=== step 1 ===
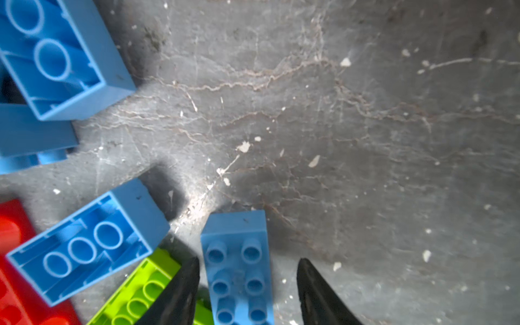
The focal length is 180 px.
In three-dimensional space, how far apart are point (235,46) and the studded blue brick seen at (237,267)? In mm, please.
97 mm
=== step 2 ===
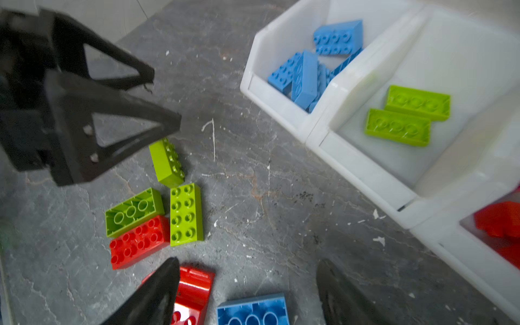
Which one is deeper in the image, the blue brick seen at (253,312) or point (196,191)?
point (196,191)
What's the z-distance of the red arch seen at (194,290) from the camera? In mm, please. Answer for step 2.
188 mm
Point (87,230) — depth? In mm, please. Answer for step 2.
247 mm
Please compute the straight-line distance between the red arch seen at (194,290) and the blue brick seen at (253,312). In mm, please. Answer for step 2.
65 mm
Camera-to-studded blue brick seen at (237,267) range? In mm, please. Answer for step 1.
86 mm
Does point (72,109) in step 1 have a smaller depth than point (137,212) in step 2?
yep
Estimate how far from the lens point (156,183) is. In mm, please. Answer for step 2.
257 mm
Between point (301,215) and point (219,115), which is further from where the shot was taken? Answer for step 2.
point (219,115)
